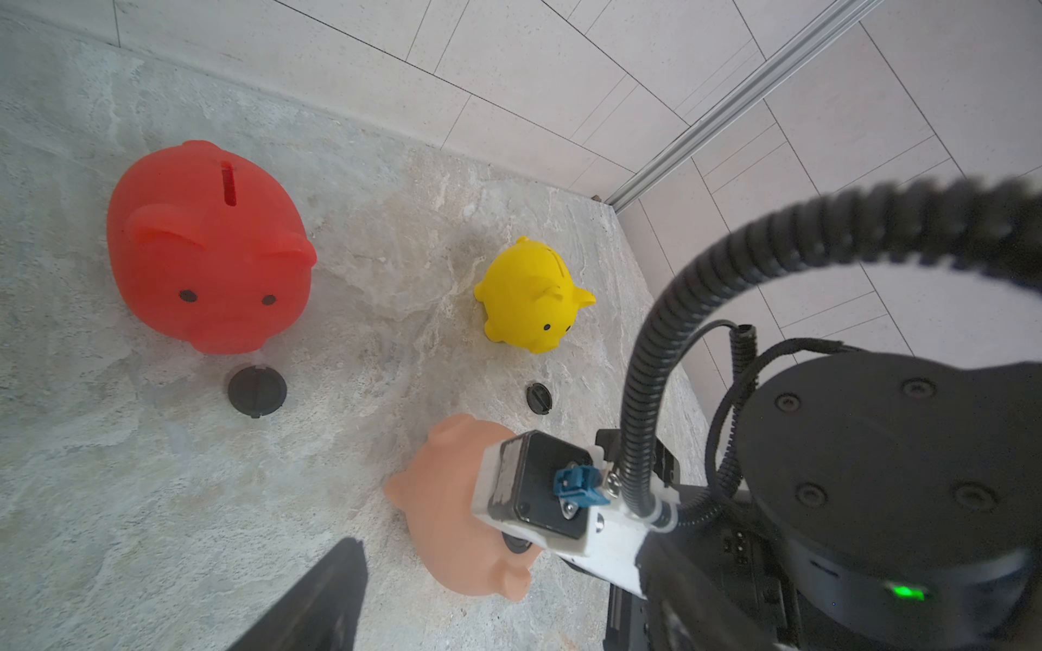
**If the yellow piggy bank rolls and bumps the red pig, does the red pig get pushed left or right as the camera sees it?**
left

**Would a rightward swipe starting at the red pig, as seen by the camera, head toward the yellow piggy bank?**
yes

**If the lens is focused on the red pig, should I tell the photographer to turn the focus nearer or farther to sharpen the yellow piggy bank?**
farther

